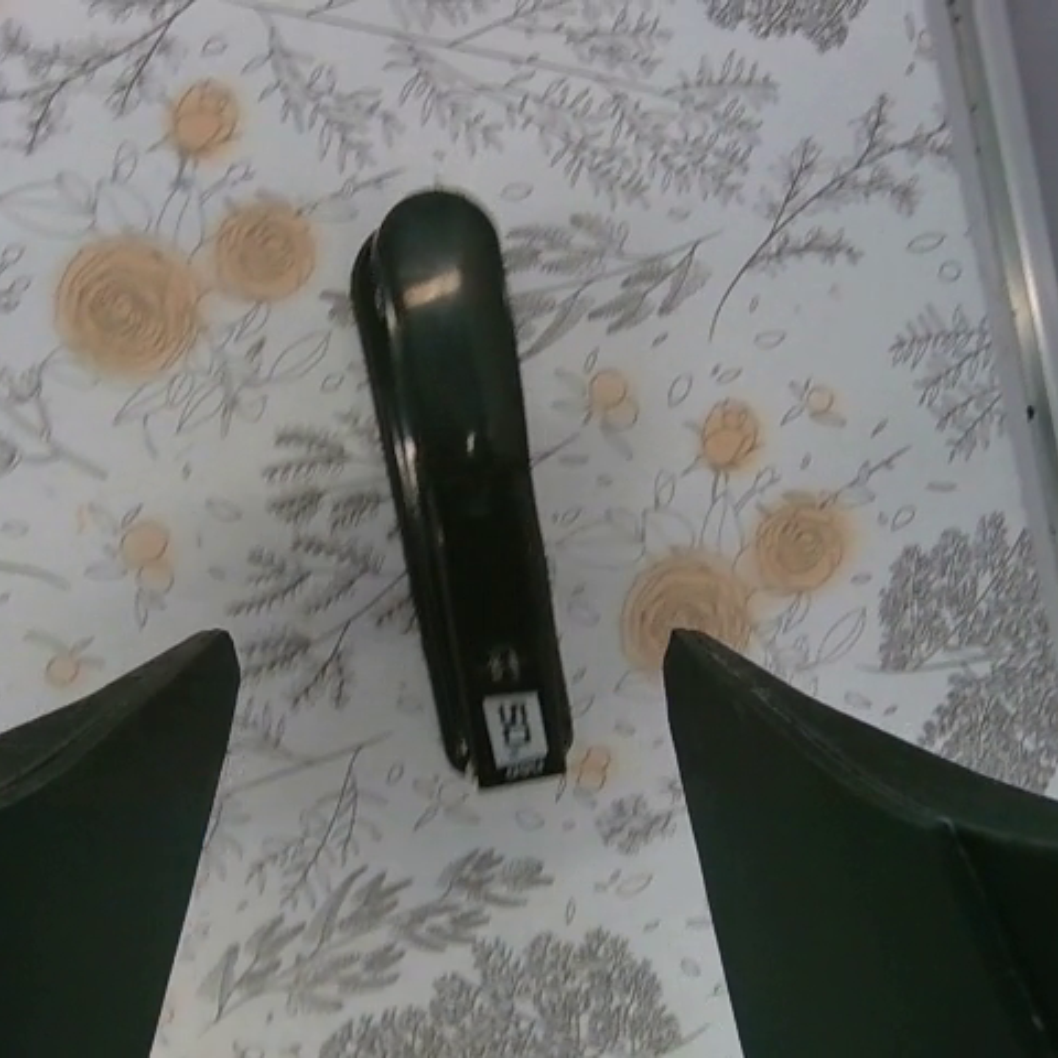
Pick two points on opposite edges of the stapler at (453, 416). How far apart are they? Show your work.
Actual span ≈ 14.1 cm
Opposite edges: (410, 197), (526, 778)
Span in the image = √((526 - 410)² + (778 - 197)²) = 592 px
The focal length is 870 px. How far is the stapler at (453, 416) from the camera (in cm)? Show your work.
Depth = focal length × actual span / span in the image = 870 × 14.1 / 592 = 20.7 cm
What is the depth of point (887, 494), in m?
0.26
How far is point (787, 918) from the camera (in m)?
0.10
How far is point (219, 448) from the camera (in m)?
0.24
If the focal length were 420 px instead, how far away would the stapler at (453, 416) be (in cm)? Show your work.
Depth = focal length × actual span / span in the image = 420 × 14.1 / 592 = 10.0 cm
